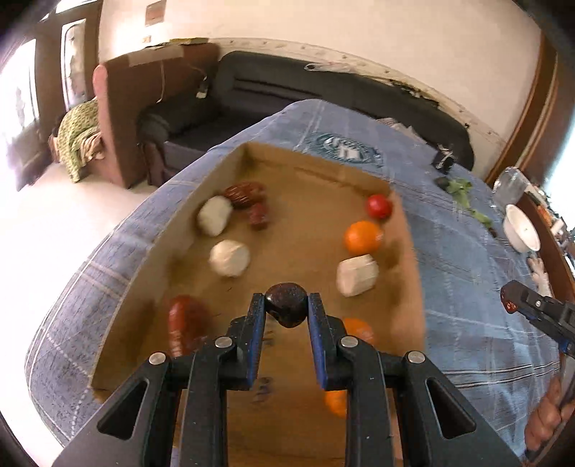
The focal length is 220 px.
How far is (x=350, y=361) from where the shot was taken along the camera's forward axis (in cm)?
6.8

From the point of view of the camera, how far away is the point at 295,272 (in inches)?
7.35

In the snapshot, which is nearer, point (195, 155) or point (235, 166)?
point (235, 166)

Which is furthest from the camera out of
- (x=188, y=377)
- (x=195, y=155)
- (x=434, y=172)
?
(x=195, y=155)

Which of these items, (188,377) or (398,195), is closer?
(188,377)

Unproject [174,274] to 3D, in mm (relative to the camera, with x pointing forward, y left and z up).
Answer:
(163, 91, -27)

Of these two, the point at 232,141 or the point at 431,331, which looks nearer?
the point at 431,331

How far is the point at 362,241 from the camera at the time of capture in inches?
7.71

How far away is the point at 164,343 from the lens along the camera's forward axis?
0.416 feet

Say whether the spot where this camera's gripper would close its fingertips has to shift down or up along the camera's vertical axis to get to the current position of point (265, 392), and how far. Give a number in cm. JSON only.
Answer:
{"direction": "down", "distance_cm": 6.4}

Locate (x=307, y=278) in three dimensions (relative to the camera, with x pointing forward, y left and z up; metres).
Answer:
(0.185, -0.017, -0.031)

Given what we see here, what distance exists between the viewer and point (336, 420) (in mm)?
113

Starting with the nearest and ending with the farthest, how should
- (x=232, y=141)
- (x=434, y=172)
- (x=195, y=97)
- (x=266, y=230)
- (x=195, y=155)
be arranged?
(x=266, y=230) → (x=232, y=141) → (x=434, y=172) → (x=195, y=155) → (x=195, y=97)

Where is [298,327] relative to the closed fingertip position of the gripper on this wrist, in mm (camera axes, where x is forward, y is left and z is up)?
(25, -9, -29)

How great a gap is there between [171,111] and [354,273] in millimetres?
1328

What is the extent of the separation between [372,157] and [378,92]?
1.012m

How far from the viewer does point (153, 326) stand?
13.2 centimetres

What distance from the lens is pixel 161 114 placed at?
0.945 metres

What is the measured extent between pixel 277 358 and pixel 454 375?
0.594 feet

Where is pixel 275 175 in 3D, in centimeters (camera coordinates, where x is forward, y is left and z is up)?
(27.1, 1.5, 8.4)

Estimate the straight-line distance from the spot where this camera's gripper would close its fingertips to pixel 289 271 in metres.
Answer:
0.057

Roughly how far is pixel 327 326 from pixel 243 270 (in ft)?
0.337

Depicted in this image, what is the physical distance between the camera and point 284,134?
1.182 feet

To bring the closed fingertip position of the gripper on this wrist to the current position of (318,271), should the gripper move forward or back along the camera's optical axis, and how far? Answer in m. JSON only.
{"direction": "forward", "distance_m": 0.061}

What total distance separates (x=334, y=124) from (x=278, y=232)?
38.6 centimetres

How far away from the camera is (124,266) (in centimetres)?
15.1

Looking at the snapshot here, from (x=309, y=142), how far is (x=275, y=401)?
1.236ft
